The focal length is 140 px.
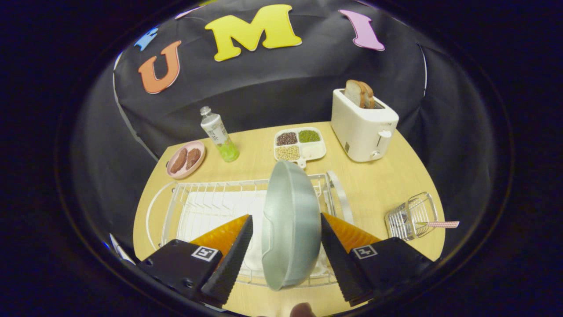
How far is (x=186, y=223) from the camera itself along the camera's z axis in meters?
0.290

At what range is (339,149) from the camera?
446 mm

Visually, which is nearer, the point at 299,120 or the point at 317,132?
the point at 317,132

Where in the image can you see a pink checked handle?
(442, 223)

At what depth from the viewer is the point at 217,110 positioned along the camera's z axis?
1.726 feet

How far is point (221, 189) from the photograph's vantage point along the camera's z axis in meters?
0.363

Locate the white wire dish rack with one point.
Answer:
(206, 206)

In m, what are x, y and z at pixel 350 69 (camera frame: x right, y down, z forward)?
(0.255, -0.417, 0.389)

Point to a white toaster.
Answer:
(363, 124)

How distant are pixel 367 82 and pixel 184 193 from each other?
84.8cm

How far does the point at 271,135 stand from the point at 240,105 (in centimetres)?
19.8

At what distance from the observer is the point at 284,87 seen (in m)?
0.470

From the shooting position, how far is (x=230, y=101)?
1.644ft

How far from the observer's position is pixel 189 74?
1.166 ft

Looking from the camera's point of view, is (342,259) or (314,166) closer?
(342,259)

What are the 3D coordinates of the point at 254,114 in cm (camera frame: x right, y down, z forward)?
(-13.1, -23.4, 56.3)

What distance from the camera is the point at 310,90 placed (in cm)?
48.2

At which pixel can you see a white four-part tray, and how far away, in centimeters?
(300, 145), 45.8 centimeters

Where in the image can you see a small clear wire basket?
(411, 216)

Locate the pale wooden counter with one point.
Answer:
[374, 185]

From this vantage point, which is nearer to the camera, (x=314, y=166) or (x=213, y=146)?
(x=314, y=166)

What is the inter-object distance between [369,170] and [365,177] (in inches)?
1.20

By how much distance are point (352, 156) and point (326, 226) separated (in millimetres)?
319
